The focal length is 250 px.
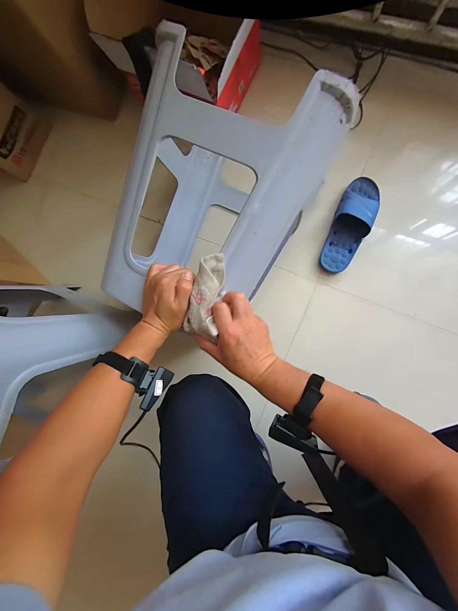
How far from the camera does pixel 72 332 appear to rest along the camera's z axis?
531mm

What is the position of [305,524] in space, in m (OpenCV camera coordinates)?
(0.099, 0.286, 0.327)

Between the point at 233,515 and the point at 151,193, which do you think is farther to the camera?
the point at 151,193

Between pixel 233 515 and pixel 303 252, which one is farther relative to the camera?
pixel 303 252

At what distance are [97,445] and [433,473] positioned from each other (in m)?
0.373

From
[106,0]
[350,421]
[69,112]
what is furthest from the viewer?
[69,112]

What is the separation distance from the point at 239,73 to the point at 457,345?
3.164 feet

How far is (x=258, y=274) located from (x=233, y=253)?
0.070 m

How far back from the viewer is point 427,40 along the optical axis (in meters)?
0.614

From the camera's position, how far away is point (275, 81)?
80.3 centimetres

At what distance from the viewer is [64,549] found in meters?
0.244

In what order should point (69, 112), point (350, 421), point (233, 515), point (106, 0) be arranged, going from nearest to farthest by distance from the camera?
point (350, 421) < point (233, 515) < point (106, 0) < point (69, 112)

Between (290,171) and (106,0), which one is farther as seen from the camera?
(106,0)

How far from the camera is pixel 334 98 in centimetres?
39.0

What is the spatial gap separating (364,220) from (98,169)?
932 mm

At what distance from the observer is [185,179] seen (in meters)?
0.737

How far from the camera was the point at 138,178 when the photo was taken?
47.4 cm

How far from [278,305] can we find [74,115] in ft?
3.048

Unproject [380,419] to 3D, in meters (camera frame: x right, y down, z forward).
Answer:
(0.182, 0.137, 0.301)

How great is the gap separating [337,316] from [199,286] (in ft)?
1.607

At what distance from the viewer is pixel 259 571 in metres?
0.225

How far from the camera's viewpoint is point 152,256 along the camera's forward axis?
2.384 ft

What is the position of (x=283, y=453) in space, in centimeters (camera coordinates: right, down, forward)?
(15.5, 42.1, 71.1)
